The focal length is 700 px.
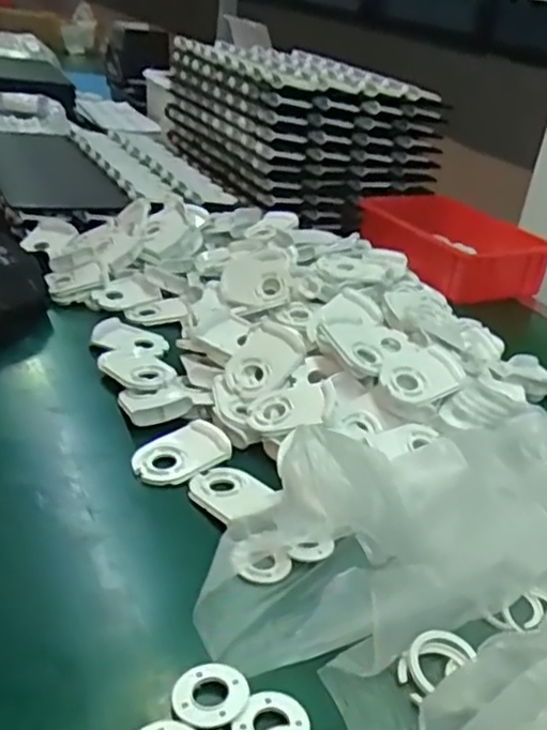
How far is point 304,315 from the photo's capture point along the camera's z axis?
796 millimetres

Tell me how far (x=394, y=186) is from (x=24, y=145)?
71.8 cm

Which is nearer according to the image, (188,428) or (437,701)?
(437,701)

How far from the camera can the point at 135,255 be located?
96.8 centimetres

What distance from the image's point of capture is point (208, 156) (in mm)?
1450

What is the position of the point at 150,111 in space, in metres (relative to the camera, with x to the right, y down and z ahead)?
(-0.342, -0.709, 2.091)

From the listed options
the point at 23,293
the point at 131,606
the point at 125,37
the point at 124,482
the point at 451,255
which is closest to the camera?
the point at 131,606

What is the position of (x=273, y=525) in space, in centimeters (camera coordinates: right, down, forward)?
(0.0, 12.1, 52.6)

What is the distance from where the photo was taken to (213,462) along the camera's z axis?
2.037ft

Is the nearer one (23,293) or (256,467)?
(256,467)

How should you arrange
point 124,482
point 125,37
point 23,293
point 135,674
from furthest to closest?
1. point 125,37
2. point 23,293
3. point 124,482
4. point 135,674

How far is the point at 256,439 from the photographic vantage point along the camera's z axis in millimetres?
662

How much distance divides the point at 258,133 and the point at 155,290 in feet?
1.339

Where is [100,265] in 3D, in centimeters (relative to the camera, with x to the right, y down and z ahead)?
(-21.6, -12.3, 92.1)

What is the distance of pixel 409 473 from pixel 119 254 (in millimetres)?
594

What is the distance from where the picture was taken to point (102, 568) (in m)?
0.503

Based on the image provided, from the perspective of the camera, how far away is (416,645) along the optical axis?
1.495 ft

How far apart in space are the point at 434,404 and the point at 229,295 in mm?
305

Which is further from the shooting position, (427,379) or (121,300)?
(121,300)

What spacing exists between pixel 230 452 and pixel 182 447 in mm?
43

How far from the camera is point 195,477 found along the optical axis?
0.606 metres

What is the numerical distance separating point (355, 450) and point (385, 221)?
0.796m

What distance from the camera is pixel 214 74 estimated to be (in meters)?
1.363
